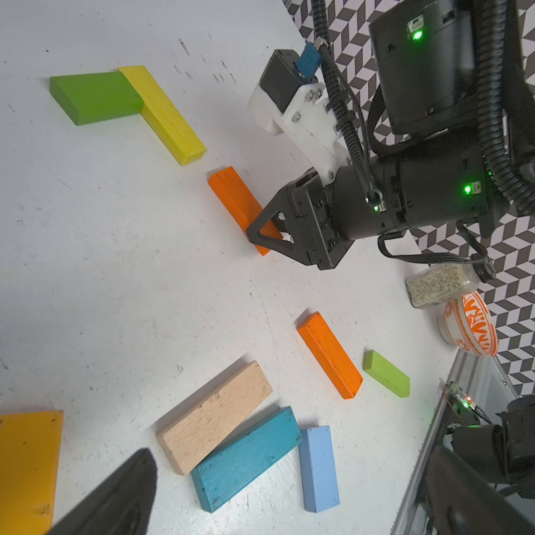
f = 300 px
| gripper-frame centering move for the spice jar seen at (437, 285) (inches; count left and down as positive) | [-9, 5] |
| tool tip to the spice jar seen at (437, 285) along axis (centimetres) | 34 |
